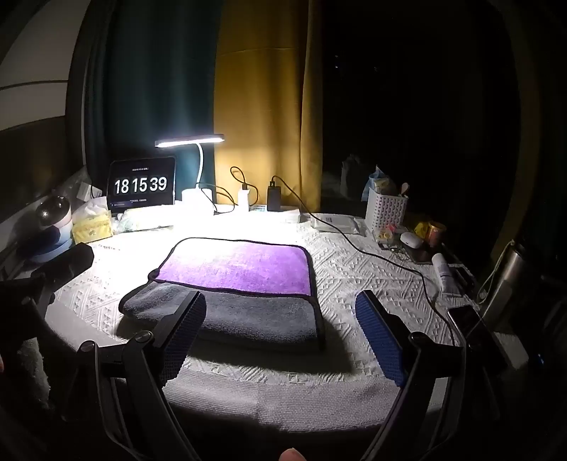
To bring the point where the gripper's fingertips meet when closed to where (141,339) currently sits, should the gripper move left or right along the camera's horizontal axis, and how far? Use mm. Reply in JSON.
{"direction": "left", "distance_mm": 54}

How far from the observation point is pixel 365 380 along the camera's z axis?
20.7 cm

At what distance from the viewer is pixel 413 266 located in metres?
0.43

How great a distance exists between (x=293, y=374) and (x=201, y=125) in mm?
660

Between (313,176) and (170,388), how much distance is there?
60.8cm

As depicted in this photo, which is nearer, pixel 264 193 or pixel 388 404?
pixel 388 404

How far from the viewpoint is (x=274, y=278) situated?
1.265ft

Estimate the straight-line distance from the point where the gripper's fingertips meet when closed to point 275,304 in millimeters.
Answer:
200

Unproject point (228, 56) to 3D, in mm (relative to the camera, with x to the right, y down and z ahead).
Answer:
(-147, -492, 453)

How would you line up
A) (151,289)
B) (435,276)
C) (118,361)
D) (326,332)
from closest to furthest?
(118,361)
(326,332)
(151,289)
(435,276)

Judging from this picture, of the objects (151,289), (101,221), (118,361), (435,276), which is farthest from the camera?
(101,221)

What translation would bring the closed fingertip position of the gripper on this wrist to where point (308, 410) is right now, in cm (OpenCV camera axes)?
(2.9, 15.7, 4.6)

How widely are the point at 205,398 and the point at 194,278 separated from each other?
226mm

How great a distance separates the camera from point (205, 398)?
0.583 ft

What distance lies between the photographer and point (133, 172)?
575mm

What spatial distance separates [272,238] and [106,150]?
2.315 feet

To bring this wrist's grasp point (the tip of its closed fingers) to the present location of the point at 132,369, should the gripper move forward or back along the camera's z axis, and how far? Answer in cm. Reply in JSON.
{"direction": "back", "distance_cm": 8.3}

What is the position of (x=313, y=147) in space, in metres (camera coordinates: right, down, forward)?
(0.091, -0.234, 0.575)

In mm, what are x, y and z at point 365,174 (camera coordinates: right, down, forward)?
(264, -178, 628)

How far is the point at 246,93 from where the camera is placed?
507 millimetres

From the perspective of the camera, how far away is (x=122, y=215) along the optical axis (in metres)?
0.51

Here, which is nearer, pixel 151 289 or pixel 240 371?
pixel 240 371

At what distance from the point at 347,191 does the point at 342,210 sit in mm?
65

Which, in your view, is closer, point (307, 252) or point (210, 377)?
point (210, 377)

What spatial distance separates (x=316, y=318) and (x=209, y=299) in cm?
16.7

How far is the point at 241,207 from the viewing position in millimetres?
608

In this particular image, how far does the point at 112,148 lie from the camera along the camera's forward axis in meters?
0.58
